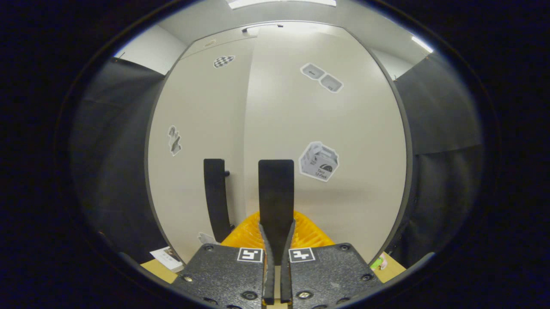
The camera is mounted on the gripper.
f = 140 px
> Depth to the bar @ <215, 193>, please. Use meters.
0.159 meters.
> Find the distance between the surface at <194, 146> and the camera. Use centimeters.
19.6 centimeters.
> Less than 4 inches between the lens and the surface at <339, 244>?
Yes.
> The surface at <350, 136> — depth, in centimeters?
17.4 centimeters.
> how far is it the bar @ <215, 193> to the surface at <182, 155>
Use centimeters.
10.8 centimeters.
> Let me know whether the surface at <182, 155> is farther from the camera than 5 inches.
Yes.
